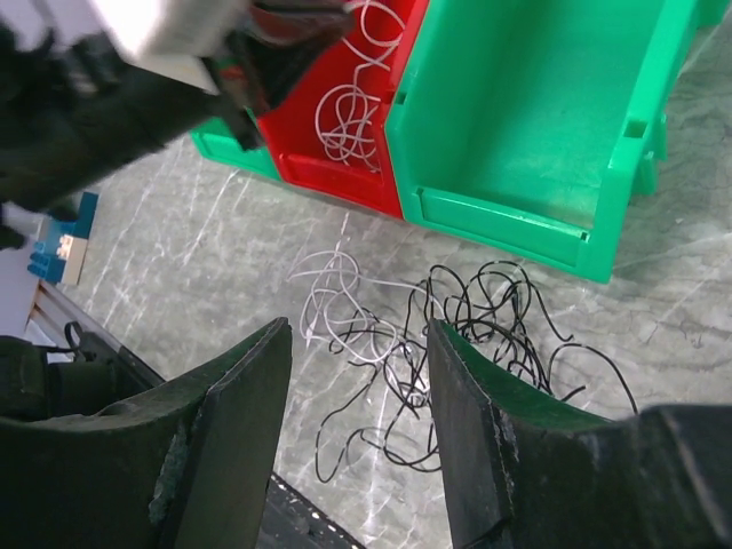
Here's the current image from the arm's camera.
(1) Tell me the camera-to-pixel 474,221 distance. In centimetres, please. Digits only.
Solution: 24.2
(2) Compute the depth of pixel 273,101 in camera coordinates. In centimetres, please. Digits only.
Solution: 25.5
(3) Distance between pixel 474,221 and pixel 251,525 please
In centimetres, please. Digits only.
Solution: 18.3
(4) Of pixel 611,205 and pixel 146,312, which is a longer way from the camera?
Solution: pixel 146,312
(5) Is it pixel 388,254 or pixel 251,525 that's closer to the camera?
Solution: pixel 251,525
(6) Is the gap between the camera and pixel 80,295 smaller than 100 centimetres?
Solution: Yes
